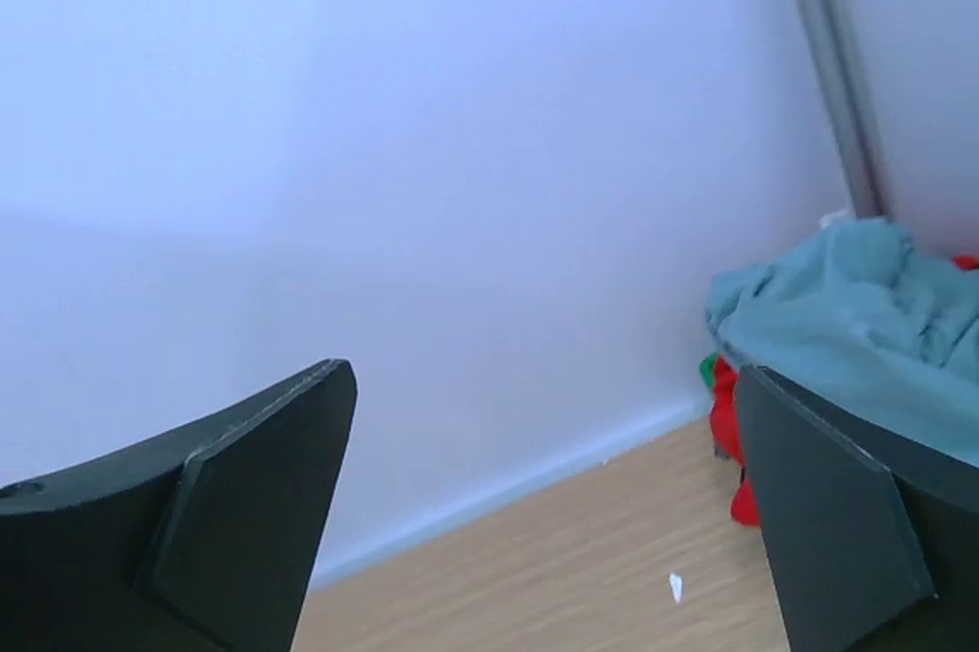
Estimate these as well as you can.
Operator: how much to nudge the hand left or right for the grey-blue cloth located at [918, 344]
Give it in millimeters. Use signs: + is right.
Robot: 228
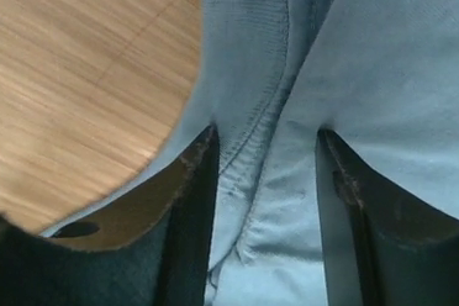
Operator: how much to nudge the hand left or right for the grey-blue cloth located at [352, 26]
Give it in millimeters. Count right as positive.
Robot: 22
